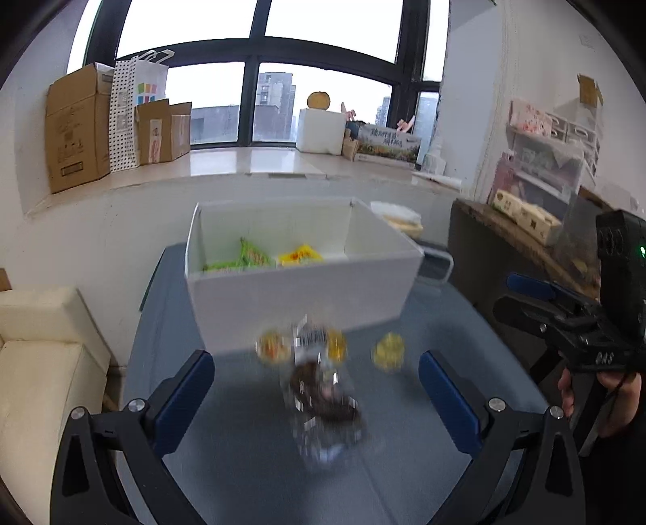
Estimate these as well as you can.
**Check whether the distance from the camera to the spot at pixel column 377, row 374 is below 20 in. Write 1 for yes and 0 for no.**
1

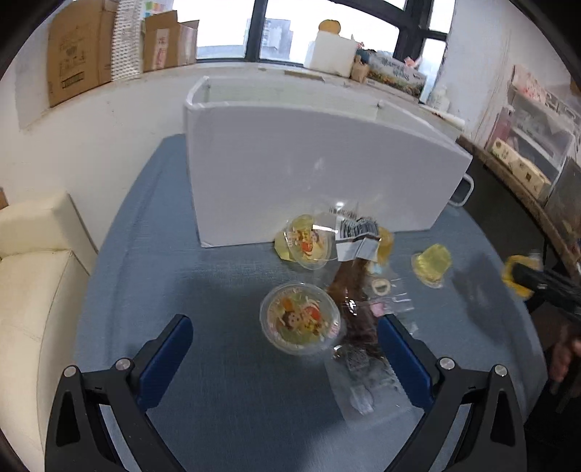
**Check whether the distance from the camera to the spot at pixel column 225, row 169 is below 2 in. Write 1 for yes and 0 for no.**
0

